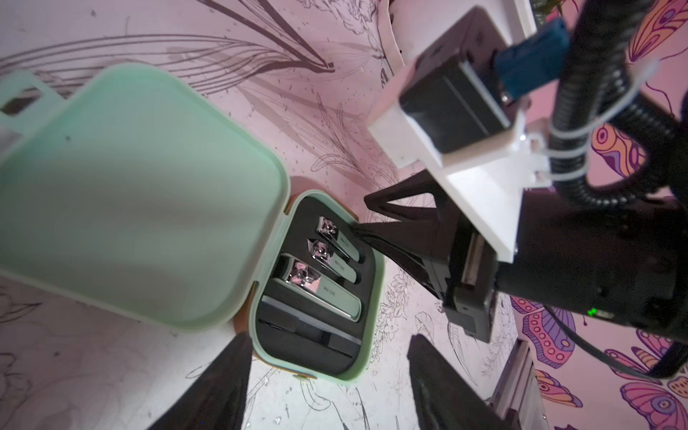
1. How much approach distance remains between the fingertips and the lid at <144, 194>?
4.8 centimetres
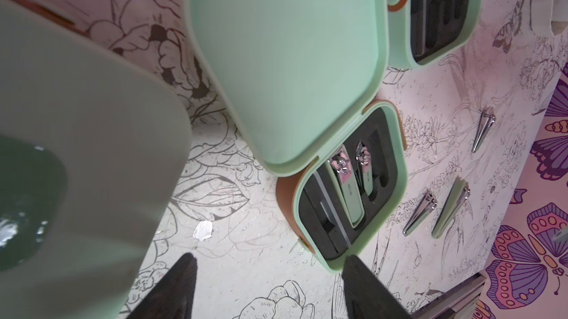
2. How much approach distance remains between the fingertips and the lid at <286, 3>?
5.0 centimetres
